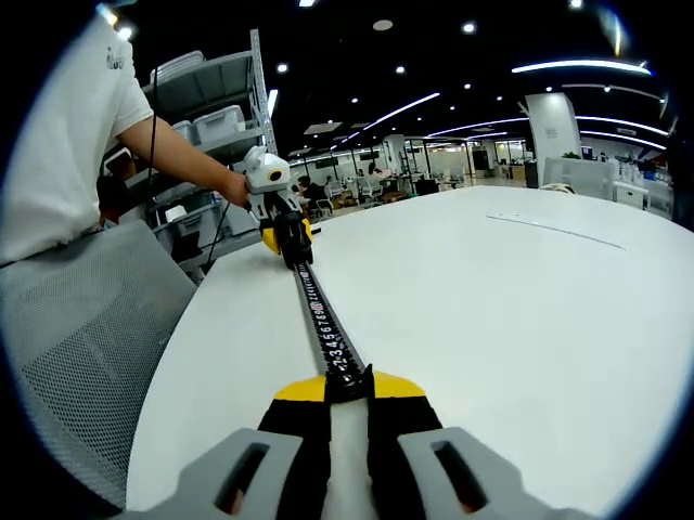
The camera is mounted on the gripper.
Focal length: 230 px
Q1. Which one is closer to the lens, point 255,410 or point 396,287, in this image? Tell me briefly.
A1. I'd say point 255,410.

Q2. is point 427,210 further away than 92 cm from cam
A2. no

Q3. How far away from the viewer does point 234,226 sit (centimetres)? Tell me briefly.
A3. Close to 124.8 cm.

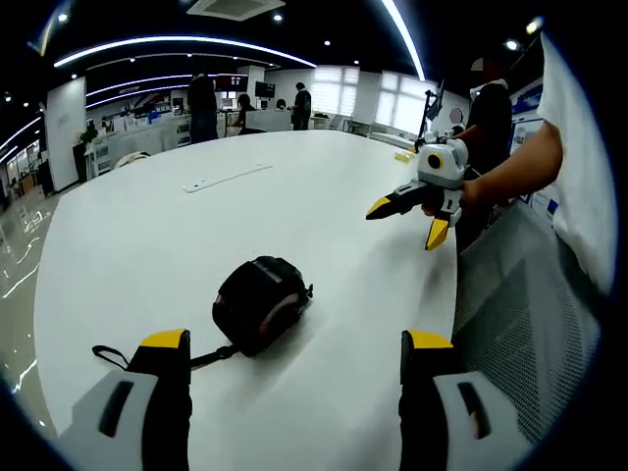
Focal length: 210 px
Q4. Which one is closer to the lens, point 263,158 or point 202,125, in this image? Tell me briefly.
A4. I'd say point 263,158.

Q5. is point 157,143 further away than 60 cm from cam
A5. yes

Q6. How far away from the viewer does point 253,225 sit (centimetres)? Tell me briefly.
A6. Close to 35.3 cm.

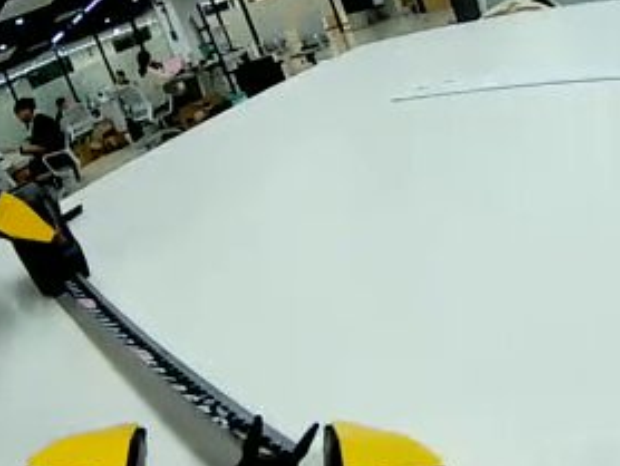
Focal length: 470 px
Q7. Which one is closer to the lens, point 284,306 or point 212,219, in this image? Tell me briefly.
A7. I'd say point 284,306.

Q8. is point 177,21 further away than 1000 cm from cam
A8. no

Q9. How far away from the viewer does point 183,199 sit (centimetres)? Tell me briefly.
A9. Close to 42.9 cm.

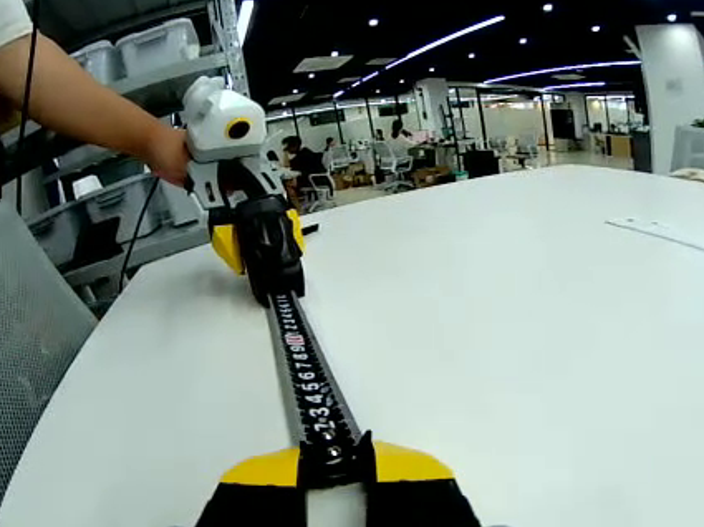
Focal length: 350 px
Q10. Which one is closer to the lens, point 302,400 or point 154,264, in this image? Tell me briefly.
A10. I'd say point 302,400.

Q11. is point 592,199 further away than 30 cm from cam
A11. yes

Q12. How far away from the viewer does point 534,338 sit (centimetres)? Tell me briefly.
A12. Close to 17.4 cm.

